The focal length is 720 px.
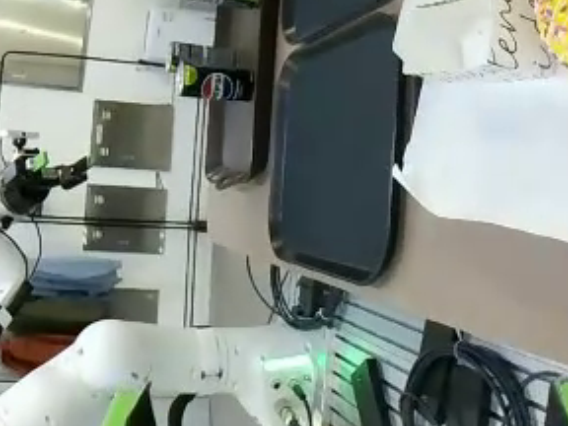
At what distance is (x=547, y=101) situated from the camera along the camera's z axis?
1.411 feet

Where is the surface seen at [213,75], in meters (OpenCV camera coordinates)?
(-0.106, -0.206, 1.066)

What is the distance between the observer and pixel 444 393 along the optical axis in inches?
30.67

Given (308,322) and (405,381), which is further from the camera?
(308,322)

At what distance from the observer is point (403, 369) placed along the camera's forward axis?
0.902m

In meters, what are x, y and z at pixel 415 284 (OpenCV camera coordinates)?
(0.115, 0.064, 0.624)

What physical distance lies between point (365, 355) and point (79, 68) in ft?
11.436

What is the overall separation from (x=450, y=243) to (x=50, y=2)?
3933mm

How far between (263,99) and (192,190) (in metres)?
3.339

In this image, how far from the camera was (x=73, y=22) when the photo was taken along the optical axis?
4.021 meters

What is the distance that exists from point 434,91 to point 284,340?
72.1 centimetres

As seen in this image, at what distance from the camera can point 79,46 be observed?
4040mm

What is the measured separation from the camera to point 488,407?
2.355 ft

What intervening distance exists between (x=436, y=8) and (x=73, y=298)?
396.6 centimetres

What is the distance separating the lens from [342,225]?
2.425ft

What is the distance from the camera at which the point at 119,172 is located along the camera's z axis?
4171mm

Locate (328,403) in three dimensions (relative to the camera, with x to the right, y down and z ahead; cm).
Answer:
(6.8, 29.8, 109.8)

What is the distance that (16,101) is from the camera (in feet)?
13.033

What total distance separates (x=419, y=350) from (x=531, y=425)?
0.235 meters
